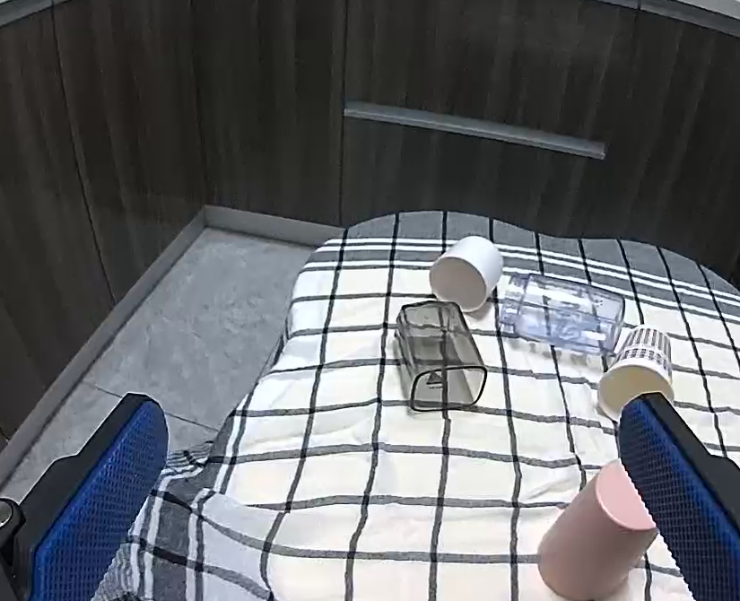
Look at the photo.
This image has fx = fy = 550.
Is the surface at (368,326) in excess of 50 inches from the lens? no
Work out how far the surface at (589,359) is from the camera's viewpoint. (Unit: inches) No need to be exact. about 22 inches
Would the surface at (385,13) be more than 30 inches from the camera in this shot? yes
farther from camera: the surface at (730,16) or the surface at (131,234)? the surface at (131,234)
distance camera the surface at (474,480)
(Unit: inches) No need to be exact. about 17 inches
